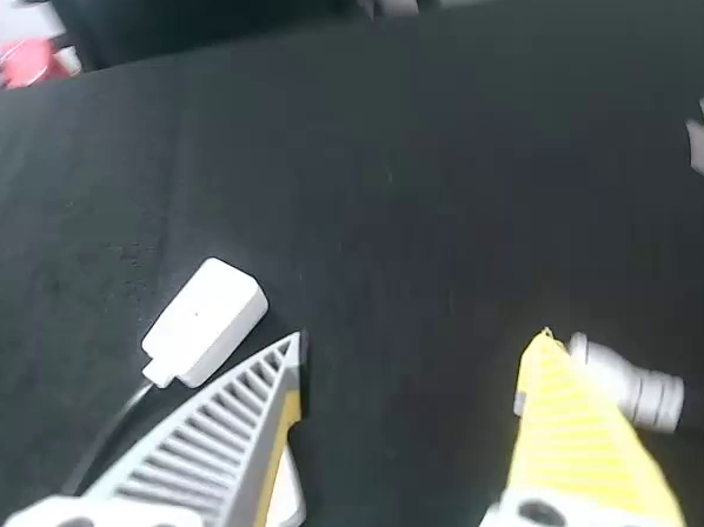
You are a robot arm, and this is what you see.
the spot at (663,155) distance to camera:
11.5 inches
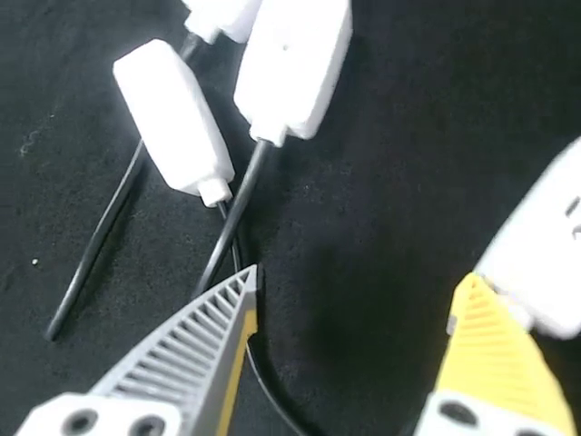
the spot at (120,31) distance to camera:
7.3 inches
